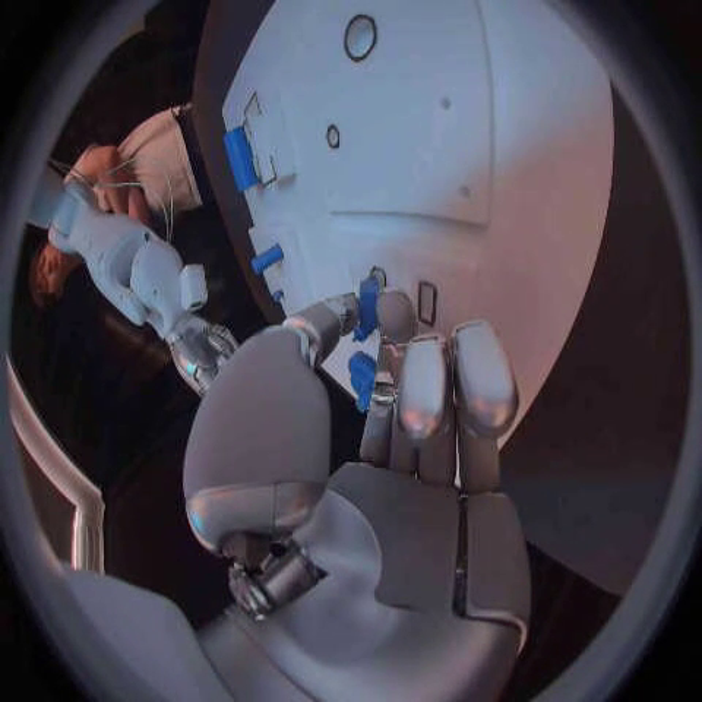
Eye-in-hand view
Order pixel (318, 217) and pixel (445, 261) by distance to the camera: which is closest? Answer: pixel (445, 261)
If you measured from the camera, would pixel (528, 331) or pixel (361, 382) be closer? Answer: pixel (528, 331)
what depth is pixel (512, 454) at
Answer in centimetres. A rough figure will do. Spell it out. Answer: twelve centimetres
